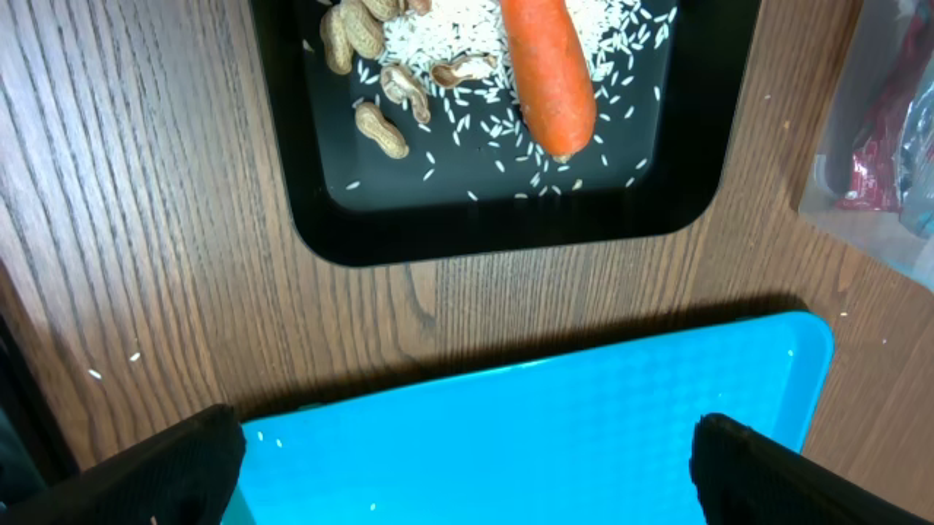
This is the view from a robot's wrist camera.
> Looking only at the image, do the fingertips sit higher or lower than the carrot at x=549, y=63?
lower
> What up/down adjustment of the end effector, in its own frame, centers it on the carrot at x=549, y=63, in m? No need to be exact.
up by 0.06
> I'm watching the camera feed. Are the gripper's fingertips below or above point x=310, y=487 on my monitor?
above
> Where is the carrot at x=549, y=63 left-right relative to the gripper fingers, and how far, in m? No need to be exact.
right by 0.03
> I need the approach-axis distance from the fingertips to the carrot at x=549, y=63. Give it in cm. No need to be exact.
13
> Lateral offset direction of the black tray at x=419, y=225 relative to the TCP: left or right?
left
